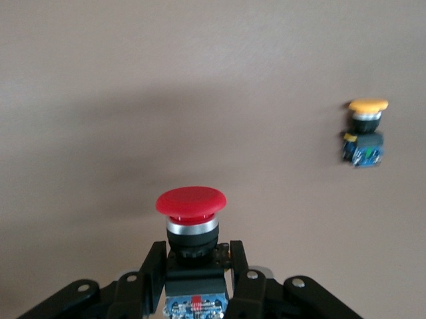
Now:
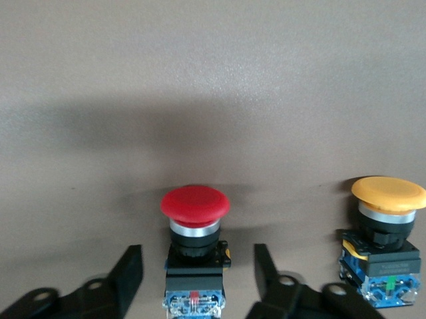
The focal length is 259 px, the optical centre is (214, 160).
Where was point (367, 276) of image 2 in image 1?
[356, 149]
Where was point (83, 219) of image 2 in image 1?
[208, 128]
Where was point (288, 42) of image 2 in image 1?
[315, 29]
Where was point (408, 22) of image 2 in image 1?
[377, 14]
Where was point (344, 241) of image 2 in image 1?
[345, 135]
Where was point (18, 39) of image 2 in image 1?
[183, 35]
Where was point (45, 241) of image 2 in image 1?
[188, 141]
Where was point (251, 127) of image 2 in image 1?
[295, 75]
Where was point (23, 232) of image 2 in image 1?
[178, 136]
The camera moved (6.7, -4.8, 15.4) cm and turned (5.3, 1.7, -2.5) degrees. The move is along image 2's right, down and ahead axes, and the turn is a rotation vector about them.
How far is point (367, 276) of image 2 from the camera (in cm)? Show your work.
Same point in image 1: (356, 149)
Lens distortion: small
Corrected for the turn = (356, 149) rotated by (-5.3, -1.7, 2.5) degrees = (346, 179)
Parallax in y = 179 - 276 = -97 px
Pixels from centre = 179 - 160 = 19 px
Depth = (focal length * move down - pixels from centre * move ahead) / parallax = (259 * (-4.8) - 19 * 15.4) / (-97) = (-1243.2 - 292.6) / (-97) = -1535.8 / (-97) = 15.8 cm
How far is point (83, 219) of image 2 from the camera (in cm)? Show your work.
Same point in image 1: (208, 128)
Lens distortion: small
Corrected for the turn = (208, 128) rotated by (-5.3, -1.7, 2.5) degrees = (201, 152)
Parallax in x = 201 - 83 = 118 px
Pixels from centre = 201 - 214 = -13 px
Depth = (focal length * move right - pixels from centre * move ahead) / parallax = (259 * 6.7 - (-13) * 15.4) / 118 = (1735.3 - (-200.2)) / 118 = 1935.5 / 118 = 16.4 cm
